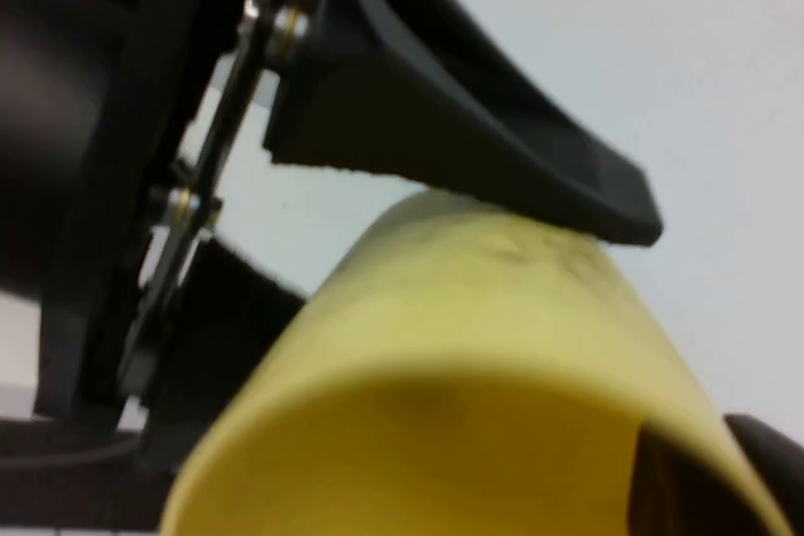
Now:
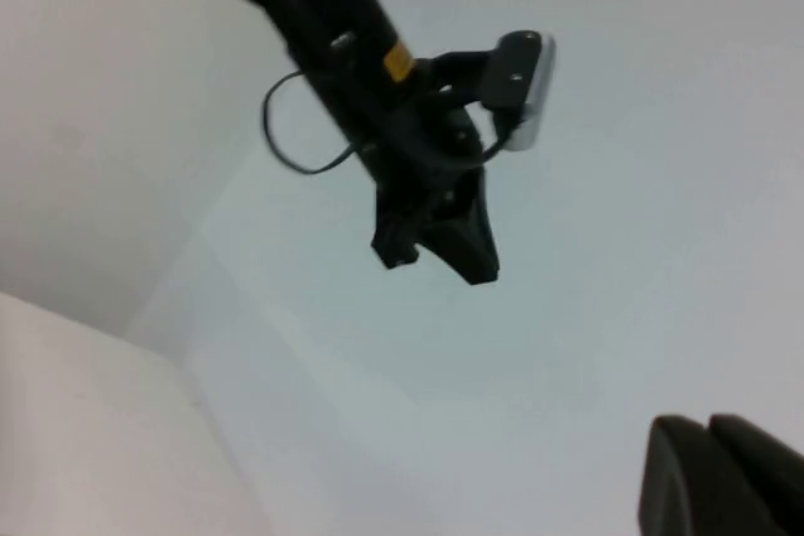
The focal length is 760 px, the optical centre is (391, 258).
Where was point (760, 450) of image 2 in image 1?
on the gripper
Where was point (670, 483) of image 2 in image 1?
on the gripper
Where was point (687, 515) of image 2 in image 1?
on the gripper
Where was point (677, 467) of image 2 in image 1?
on the gripper
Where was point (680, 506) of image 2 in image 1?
on the gripper
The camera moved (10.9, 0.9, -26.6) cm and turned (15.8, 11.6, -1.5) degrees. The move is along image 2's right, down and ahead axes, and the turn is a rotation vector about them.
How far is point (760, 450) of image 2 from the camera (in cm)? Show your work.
Match in image 1: it moves with the camera, so can't triangulate
Depth ~ 9.9 cm
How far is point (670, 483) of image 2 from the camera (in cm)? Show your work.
Match in image 1: it moves with the camera, so can't triangulate
Depth ~ 9.8 cm
